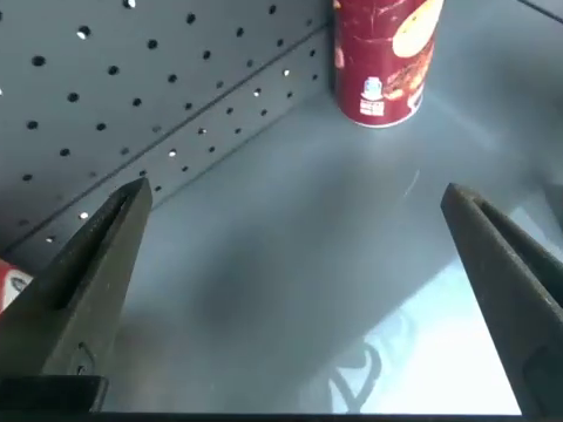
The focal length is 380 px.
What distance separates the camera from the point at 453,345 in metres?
0.223

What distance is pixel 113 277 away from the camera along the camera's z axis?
95 millimetres

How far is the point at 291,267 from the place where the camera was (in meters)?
0.254

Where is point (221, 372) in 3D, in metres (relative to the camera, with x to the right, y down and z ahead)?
(-0.037, 0.099, 0.232)

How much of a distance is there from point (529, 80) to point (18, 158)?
345 millimetres

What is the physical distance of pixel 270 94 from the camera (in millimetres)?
280

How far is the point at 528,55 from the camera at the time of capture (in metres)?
0.302

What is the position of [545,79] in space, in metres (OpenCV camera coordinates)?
(0.196, -0.098, 0.292)

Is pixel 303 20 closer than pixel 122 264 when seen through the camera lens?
No

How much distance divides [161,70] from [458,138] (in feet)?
0.676

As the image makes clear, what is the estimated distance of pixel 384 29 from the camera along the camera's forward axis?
0.210 metres

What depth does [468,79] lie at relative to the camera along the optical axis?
29.9 cm

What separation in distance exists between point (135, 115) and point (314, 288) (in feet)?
0.501

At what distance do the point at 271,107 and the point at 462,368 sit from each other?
21.3cm

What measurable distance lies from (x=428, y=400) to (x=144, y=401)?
167 mm

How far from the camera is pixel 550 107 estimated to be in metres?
0.281

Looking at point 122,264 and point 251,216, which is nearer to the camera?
point 122,264

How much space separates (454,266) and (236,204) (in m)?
0.151

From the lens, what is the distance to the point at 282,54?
26.1 centimetres

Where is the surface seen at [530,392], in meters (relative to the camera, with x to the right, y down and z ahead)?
(0.054, 0.039, 0.084)

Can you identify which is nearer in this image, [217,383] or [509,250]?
[509,250]
